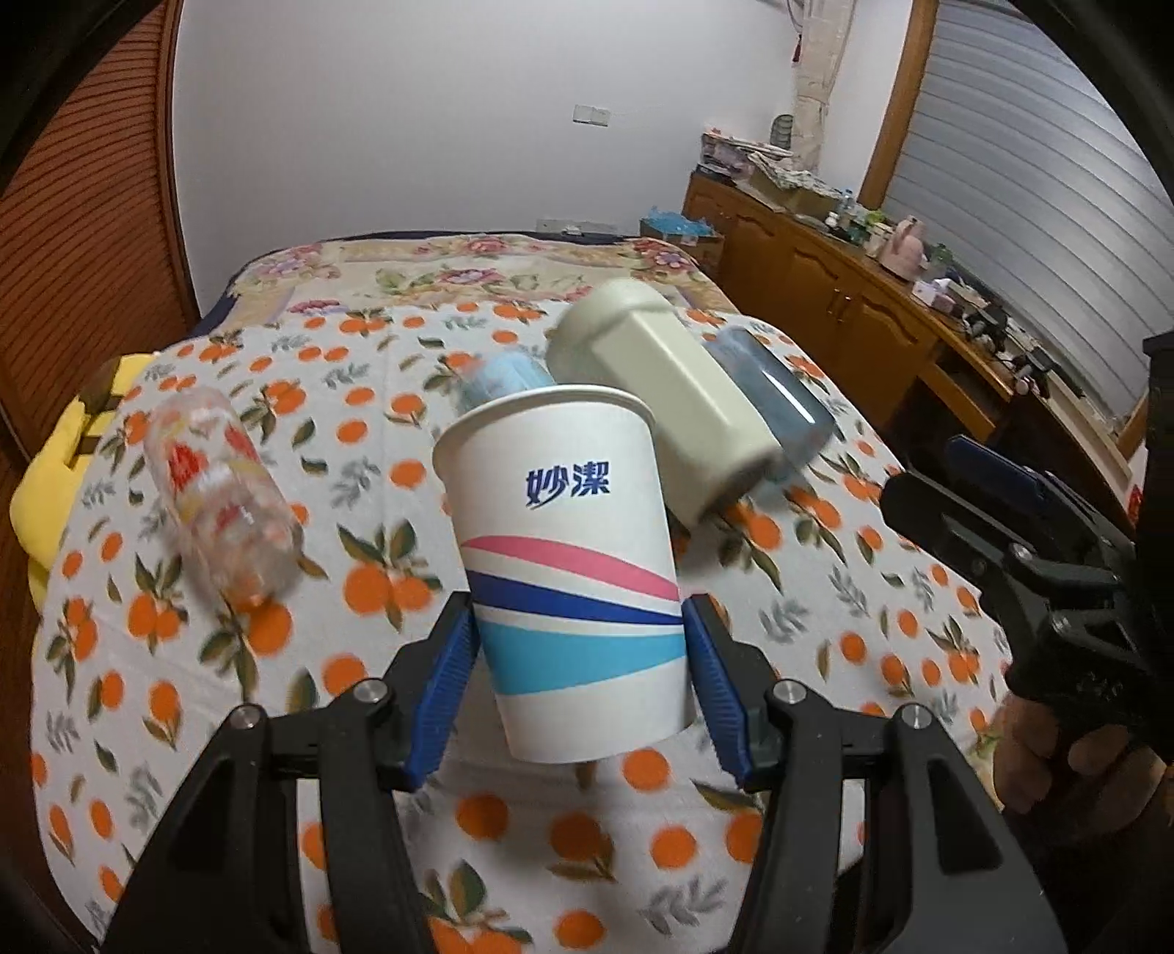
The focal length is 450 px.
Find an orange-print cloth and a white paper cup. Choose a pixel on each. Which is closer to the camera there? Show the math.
Orange-print cloth: at (629, 853), depth ≈ 13.5 cm
White paper cup: at (548, 475), depth ≈ 9.9 cm
Compare the depths: 9.9 < 13.5
Closer to the camera: white paper cup
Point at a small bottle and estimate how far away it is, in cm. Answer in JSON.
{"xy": [238, 528], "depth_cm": 14.9}
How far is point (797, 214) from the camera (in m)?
1.402
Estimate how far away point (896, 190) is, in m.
1.271
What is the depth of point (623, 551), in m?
0.099
